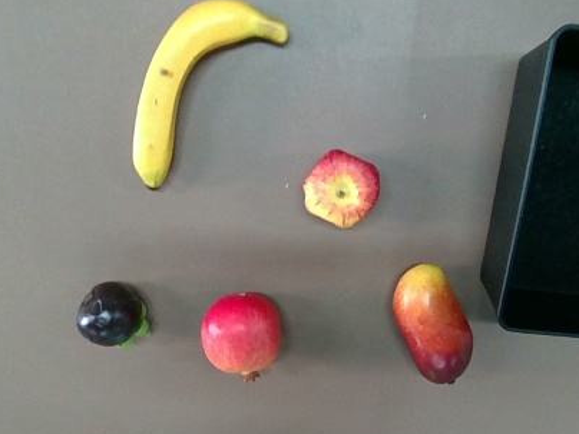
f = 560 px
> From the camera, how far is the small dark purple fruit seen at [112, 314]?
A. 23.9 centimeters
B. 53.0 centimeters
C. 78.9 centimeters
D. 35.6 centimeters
B.
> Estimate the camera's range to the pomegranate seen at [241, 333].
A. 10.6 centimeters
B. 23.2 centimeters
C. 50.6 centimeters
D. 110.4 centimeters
C.
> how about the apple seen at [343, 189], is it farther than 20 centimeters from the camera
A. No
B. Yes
B.
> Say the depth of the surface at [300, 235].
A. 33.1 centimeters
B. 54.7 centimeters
B.
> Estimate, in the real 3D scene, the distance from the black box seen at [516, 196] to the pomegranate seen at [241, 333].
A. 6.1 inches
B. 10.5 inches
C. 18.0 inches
B.
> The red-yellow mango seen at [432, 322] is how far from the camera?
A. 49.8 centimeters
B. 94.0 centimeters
A.
